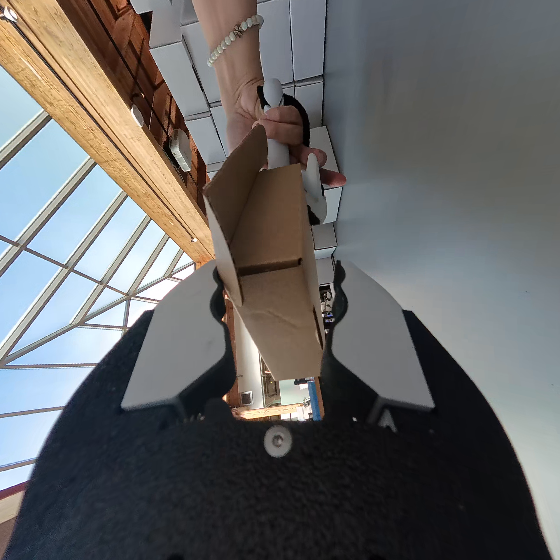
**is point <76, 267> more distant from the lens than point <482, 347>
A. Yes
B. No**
A. Yes

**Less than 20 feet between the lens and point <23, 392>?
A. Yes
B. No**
A. Yes

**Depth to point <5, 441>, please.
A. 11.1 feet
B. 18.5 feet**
A. 11.1 feet

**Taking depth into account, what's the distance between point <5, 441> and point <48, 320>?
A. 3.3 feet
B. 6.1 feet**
B. 6.1 feet

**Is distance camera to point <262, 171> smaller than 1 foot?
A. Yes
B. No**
A. Yes

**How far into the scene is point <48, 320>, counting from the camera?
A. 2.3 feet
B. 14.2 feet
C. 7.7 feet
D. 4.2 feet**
B. 14.2 feet

